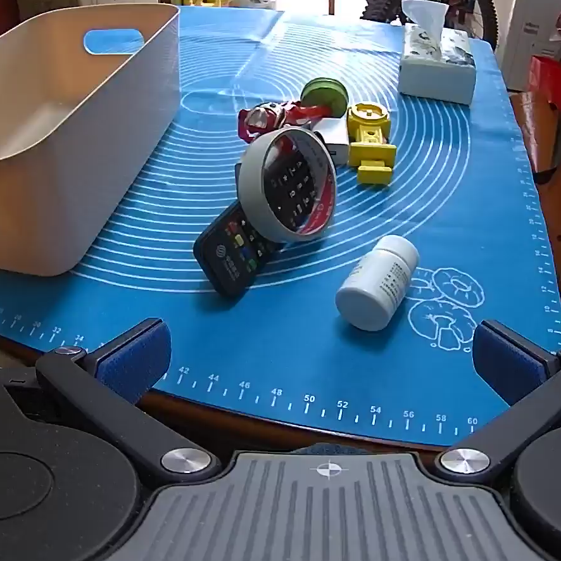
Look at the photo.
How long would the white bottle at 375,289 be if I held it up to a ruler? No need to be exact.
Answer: 7 cm.
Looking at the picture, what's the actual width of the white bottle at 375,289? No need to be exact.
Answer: 4 cm.
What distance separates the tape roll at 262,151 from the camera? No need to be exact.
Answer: 32 cm.
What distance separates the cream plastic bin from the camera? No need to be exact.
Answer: 23 cm.
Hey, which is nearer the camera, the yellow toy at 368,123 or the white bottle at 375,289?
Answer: The white bottle.
